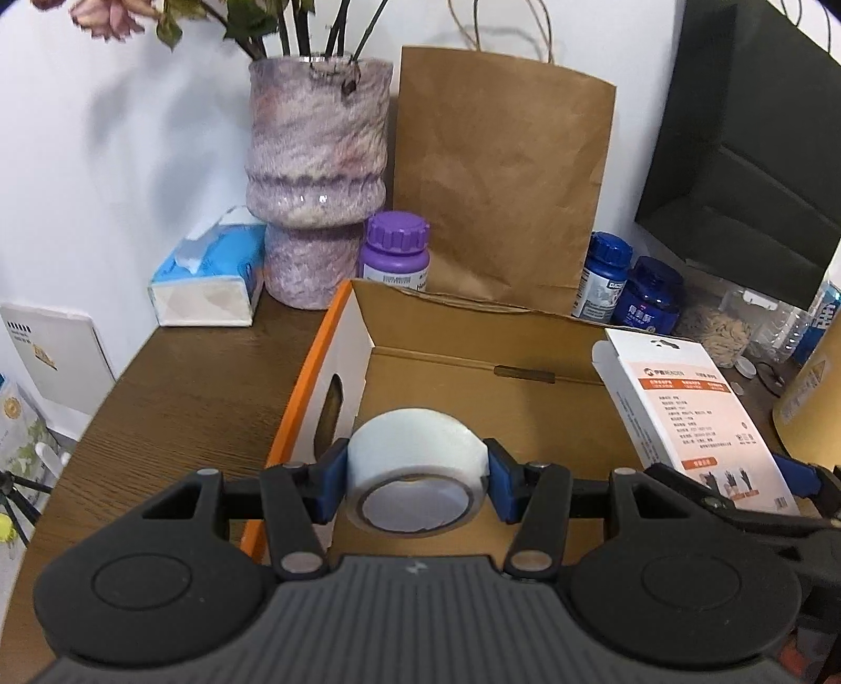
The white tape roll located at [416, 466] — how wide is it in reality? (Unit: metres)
0.05 m
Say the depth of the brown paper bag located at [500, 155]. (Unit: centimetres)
31 cm
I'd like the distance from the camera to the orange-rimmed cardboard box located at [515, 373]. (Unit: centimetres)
34 cm
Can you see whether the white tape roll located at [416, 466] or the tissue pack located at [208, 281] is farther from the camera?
the tissue pack
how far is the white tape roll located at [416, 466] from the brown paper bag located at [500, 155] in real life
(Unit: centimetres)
30 cm
